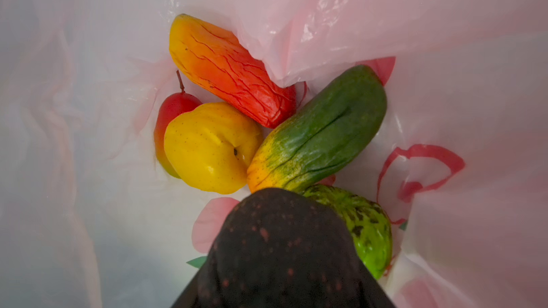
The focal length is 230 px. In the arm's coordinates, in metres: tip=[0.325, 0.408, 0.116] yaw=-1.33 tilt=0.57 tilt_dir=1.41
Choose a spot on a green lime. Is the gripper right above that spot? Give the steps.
Green lime: pixel (365, 231)
Where the gripper would land: (335, 196)
Gap right in the picture ≈ 0.021 m
Gap up in the picture ≈ -0.013 m
Picture right, in the arm's axes = (cos(yaw), sin(yaw)) = (cos(-1.33), sin(-1.33)) = (0.238, -0.971)
Picture up, in the arm's axes = (-sin(yaw), cos(yaw)) = (0.971, 0.238)
Move = gap right × picture right + gap up × picture up = 0.021 × (0.238, -0.971) + (-0.013) × (0.971, 0.238) = (-0.008, -0.023) m
Goal = tip + move = (0.325, 0.408) + (-0.008, -0.023) = (0.317, 0.385) m
Distance to move = √((-0.008)² + (-0.023)²) = 0.024 m
Lined up (within 0.02 m)? 0.024 ≥ 0.02, so no
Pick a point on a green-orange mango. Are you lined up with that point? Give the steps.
Green-orange mango: pixel (320, 133)
Where the gripper would land: (335, 196)
Gap right in the picture ≈ -0.008 m
Gap up in the picture ≈ 0.042 m
Picture right, in the arm's axes = (cos(yaw), sin(yaw)) = (cos(-1.33), sin(-1.33)) = (0.238, -0.971)
Picture up, in the arm's axes = (-sin(yaw), cos(yaw)) = (0.971, 0.238)
Move = gap right × picture right + gap up × picture up = -0.008 × (0.238, -0.971) + 0.042 × (0.971, 0.238) = (0.039, 0.018) m
Goal = tip + move = (0.325, 0.408) + (0.039, 0.018) = (0.364, 0.426) m
Distance to move = √(0.039² + 0.018²) = 0.043 m
Lined up (within 0.02 m)? 0.043 ≥ 0.02, so no
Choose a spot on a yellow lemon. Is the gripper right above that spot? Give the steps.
Yellow lemon: pixel (207, 147)
Where the gripper would land: (335, 196)
Gap right in the picture ≈ -0.087 m
Gap up in the picture ≈ 0.026 m
Picture right, in the arm's axes = (cos(yaw), sin(yaw)) = (cos(-1.33), sin(-1.33)) = (0.238, -0.971)
Picture up, in the arm's axes = (-sin(yaw), cos(yaw)) = (0.971, 0.238)
Move = gap right × picture right + gap up × picture up = -0.087 × (0.238, -0.971) + 0.026 × (0.971, 0.238) = (0.005, 0.091) m
Goal = tip + move = (0.325, 0.408) + (0.005, 0.091) = (0.330, 0.499) m
Distance to move = √(0.005² + 0.091²) = 0.091 m
Lined up (within 0.02 m)? 0.091 ≥ 0.02, so no
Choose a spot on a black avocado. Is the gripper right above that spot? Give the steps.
Black avocado: pixel (281, 259)
Where the gripper would land: (335, 196)
Gap right in the picture ≈ 0.011 m, after correcting for the viewing angle (in raw pixels, the point is left of the landing spot)
Gap up in the picture ≈ 0.025 m, after correcting for the viewing angle (in raw pixels, the point is below the landing spot)
Picture right, in the arm's axes = (cos(yaw), sin(yaw)) = (cos(-1.33), sin(-1.33)) = (0.238, -0.971)
Picture up, in the arm's axes = (-sin(yaw), cos(yaw)) = (0.971, 0.238)
Move = gap right × picture right + gap up × picture up = 0.011 × (0.238, -0.971) + 0.025 × (0.971, 0.238) = (0.027, -0.005) m
Goal = tip + move = (0.325, 0.408) + (0.027, -0.005) = (0.352, 0.403) m
Distance to move = √(0.027² + (-0.005)²) = 0.027 m
Lined up (within 0.02 m)? 0.027 ≥ 0.02, so no
